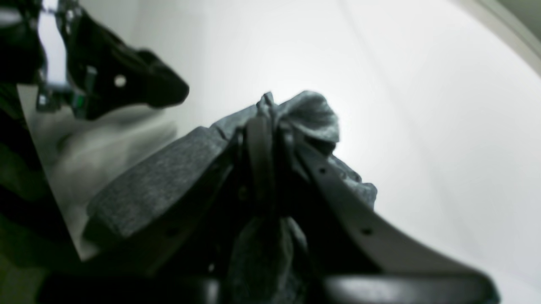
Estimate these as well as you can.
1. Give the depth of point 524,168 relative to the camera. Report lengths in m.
I'd say 0.263 m.
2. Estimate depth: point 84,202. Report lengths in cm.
Its depth is about 21.6 cm.
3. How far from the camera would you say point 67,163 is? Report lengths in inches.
Depth: 9.0 in.
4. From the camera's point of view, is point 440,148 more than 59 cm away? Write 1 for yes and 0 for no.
0
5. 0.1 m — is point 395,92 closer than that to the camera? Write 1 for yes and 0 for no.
0
